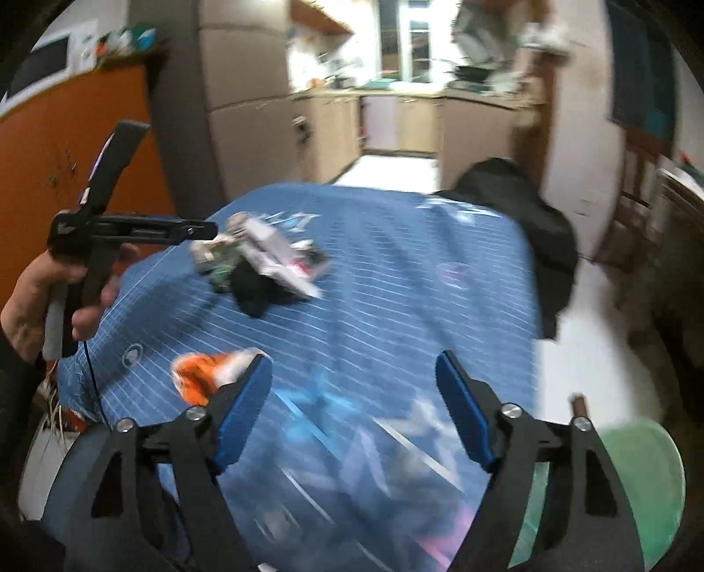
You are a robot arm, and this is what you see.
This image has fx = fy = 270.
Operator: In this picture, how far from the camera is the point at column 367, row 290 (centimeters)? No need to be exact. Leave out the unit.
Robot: 29
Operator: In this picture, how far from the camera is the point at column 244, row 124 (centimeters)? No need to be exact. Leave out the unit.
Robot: 83
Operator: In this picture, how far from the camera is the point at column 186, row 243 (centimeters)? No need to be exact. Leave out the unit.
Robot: 41
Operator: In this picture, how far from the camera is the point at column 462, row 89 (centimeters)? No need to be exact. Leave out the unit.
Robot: 143
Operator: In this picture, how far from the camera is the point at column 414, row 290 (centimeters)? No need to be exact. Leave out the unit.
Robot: 29
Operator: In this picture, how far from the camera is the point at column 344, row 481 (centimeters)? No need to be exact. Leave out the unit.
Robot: 15
